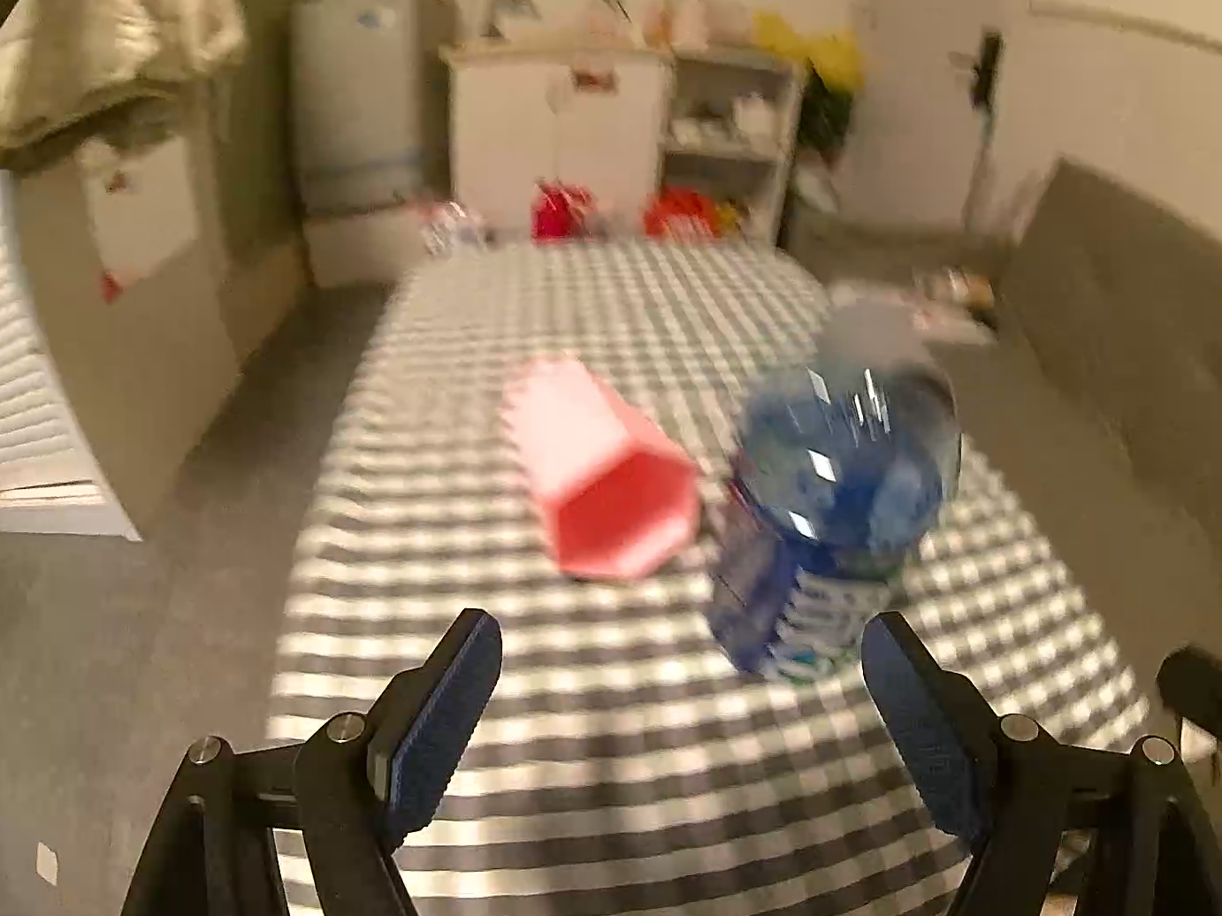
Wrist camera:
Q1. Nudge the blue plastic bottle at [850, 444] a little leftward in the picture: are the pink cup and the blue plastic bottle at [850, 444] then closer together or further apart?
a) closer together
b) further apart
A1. a)

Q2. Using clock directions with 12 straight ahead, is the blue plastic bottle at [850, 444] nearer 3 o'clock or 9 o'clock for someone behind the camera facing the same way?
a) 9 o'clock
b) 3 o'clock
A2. b)

